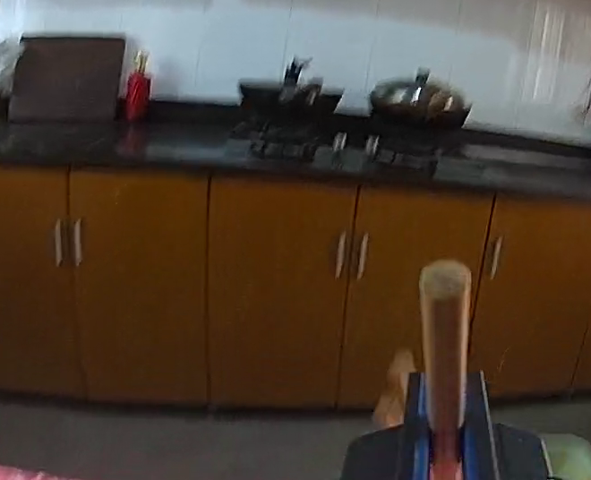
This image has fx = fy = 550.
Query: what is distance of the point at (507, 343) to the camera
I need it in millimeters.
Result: Approximately 1597 millimeters.
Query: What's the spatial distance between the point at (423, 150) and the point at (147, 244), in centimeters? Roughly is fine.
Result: It's about 86 centimeters.
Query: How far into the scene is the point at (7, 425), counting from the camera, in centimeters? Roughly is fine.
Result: The depth is 147 centimeters.
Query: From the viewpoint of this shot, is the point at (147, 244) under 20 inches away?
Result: no
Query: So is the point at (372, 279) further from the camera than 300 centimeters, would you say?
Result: no
